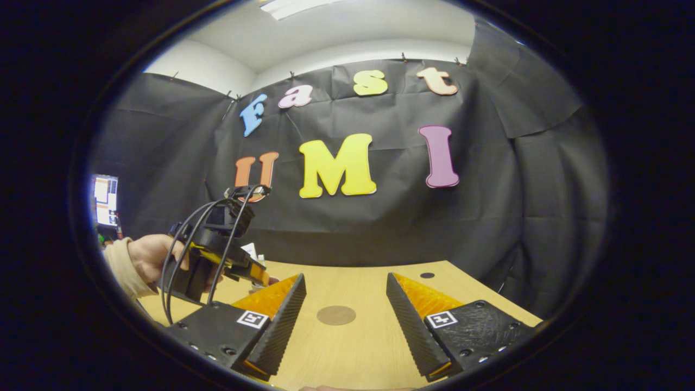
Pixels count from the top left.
Give me the range from the camera to the surface at x=270, y=161. I need it in centimetres. Roughly is fine. Answer: 88 centimetres
How far into the scene is the surface at x=227, y=140, counting from the camera, in centimetres? Roughly is fine. Answer: 98 centimetres
how far away is the surface at x=220, y=192 from the camera in this shot
I need it in centimetres. Roughly is fine. Answer: 90 centimetres
what depth is the surface at x=327, y=115 at
I need it in centimetres. Roughly is fine. Answer: 85 centimetres
How far away does the surface at x=481, y=241 sit from the point where this was shot, in centimetres? Roughly is fine. Answer: 58 centimetres
